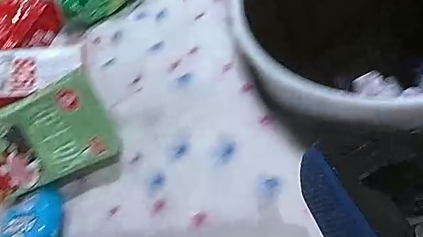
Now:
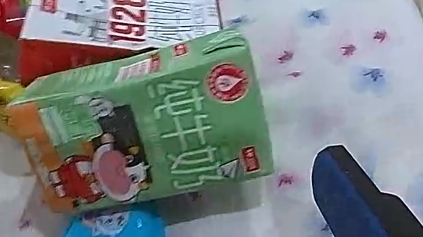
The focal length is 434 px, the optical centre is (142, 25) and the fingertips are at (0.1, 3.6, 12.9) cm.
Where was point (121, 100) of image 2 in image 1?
[11, 122]
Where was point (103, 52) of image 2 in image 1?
[7, 99]
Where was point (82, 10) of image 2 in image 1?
out of view
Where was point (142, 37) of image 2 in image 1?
[33, 85]
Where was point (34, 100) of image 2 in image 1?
out of view
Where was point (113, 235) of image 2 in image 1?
[29, 210]
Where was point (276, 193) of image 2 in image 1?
[129, 168]
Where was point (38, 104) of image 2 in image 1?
out of view
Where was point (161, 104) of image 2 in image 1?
[35, 120]
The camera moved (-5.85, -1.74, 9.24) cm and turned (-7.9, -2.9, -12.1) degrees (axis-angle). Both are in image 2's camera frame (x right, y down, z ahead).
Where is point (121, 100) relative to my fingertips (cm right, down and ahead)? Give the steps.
Match in image 1: (11, 122)
Lens distortion: too large to triangulate
Depth ≈ 14.0 cm
Right of the camera = (x - centre x) × depth / focal length = (121 - 142) × 14.0 / 434 = -0.7 cm
Down from the camera = (y - centre y) × depth / focal length = (100 - 25) × 14.0 / 434 = 2.4 cm
Offset = (right, down, depth) - fingertips = (-0.7, 2.4, 14.0) - (0.1, 3.6, 12.9) = (-0.8, -1.2, 1.1) cm
Between the fingers? maybe
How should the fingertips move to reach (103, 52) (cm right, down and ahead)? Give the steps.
Match in image 1: (7, 99)
Lens distortion: too large to triangulate
Depth ≈ 16.9 cm
Right of the camera = (x - centre x) × depth / focal length = (103 - 142) × 16.9 / 434 = -1.5 cm
Down from the camera = (y - centre y) × depth / focal length = (52 - 25) × 16.9 / 434 = 1.1 cm
Offset = (right, down, depth) - fingertips = (-1.5, 1.1, 16.9) - (0.1, 3.6, 12.9) = (-1.6, -2.5, 4.0) cm
Between the fingers? no
